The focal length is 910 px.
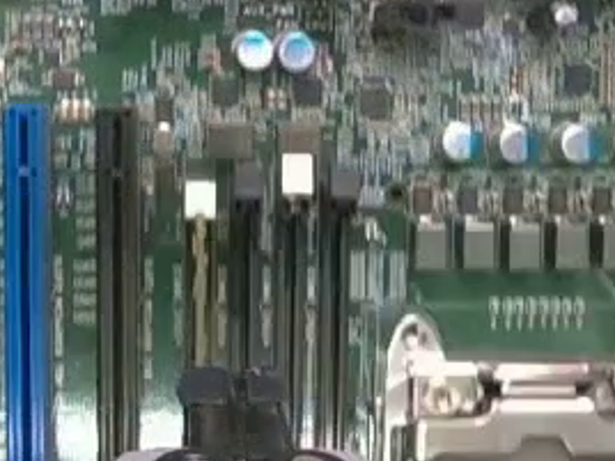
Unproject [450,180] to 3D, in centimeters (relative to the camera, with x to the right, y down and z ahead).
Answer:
(3.2, -1.2, 21.2)

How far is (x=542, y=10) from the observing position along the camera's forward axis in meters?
0.208

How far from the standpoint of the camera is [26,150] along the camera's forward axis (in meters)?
0.193

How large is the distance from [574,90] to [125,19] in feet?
0.338

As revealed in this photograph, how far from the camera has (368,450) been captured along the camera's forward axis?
22.0cm

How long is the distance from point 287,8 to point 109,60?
1.66 inches

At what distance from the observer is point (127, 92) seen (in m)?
0.200

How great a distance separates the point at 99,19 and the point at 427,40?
0.074 meters

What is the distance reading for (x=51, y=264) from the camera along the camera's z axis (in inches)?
7.98

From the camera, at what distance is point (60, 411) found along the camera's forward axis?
0.692 ft

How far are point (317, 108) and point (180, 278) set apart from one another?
50mm

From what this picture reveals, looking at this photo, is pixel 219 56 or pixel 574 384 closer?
pixel 219 56

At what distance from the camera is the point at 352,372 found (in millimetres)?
217

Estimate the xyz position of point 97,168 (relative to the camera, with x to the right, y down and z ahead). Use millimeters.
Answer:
(-46, -14, 196)

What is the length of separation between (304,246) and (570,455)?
7.8 cm

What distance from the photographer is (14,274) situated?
7.68 inches

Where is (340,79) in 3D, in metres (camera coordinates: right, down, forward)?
(0.007, -0.035, 0.206)

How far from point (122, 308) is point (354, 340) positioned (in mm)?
54

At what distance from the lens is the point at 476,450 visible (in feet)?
0.719
